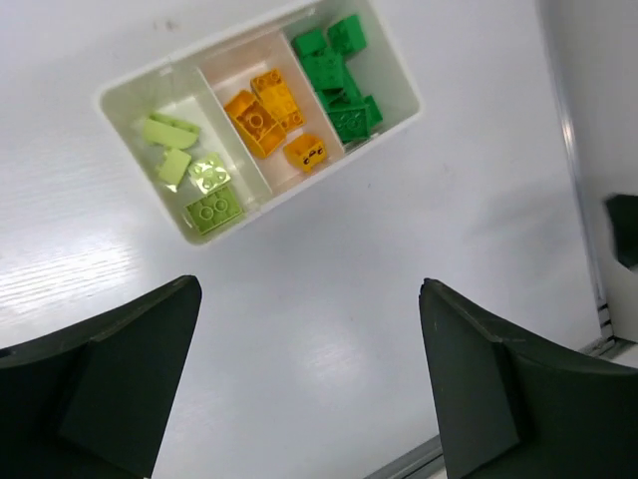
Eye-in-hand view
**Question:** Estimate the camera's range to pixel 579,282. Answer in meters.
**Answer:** About 0.614 m

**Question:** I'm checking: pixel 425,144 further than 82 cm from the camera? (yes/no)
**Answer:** No

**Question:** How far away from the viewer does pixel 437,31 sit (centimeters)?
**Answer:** About 50.7 cm

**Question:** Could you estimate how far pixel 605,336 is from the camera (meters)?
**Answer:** About 0.653 m

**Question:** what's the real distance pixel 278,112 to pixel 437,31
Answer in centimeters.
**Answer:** About 26.5 cm

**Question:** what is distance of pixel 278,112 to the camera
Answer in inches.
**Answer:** About 15.7 in

